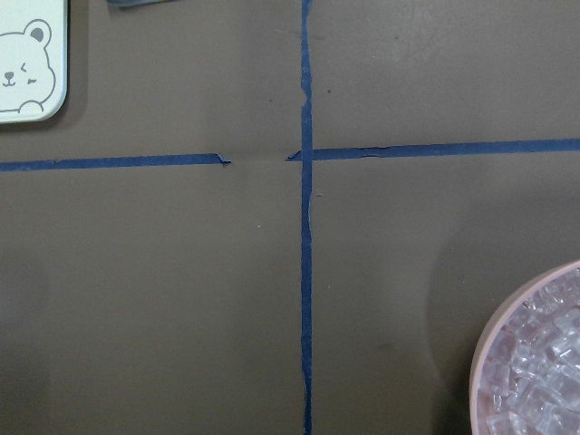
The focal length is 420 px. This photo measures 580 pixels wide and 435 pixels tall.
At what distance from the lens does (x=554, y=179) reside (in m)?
0.347

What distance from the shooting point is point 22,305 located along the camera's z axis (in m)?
0.438

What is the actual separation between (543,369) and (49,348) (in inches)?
17.67

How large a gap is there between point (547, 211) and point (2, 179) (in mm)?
532

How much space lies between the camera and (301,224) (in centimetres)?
38.5

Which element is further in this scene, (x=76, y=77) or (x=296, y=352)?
(x=76, y=77)

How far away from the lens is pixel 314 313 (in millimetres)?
381

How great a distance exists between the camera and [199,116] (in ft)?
1.331

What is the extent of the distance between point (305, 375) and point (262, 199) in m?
0.166

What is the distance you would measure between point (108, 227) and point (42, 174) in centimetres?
9.5

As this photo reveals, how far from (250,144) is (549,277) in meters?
0.263

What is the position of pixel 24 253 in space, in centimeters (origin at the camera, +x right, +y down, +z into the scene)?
(-28.0, 3.9, 43.9)

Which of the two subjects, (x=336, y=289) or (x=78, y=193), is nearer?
(x=336, y=289)

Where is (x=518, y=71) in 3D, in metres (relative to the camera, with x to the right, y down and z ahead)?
(0.193, -0.123, 0.354)

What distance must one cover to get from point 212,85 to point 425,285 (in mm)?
270

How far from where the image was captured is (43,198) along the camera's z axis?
0.436m

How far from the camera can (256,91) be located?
396mm

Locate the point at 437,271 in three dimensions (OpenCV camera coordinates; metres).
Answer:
(0.126, 0.048, 0.362)

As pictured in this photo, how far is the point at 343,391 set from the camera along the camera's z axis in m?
0.375

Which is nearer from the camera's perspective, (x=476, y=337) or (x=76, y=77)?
(x=476, y=337)

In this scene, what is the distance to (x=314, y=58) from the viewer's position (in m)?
0.387
